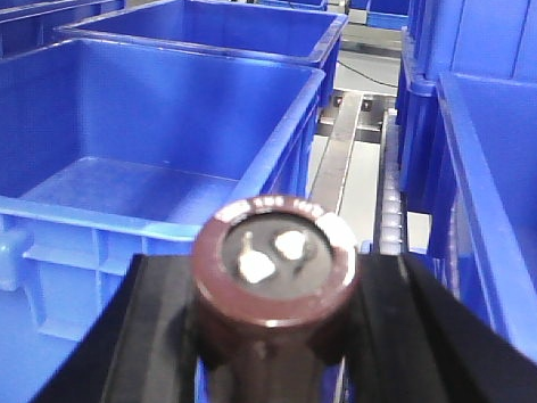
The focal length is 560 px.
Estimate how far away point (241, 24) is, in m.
1.111
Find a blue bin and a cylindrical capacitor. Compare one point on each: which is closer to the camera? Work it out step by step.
Blue bin: at (71, 157), depth ≈ 71.1 cm
Cylindrical capacitor: at (275, 271), depth ≈ 9.3 cm
Comparison: 9.3 < 71.1
Answer: cylindrical capacitor
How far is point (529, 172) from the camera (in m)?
0.627
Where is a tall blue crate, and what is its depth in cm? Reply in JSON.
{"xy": [280, 34], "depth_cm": 109.7}
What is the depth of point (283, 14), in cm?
107.9
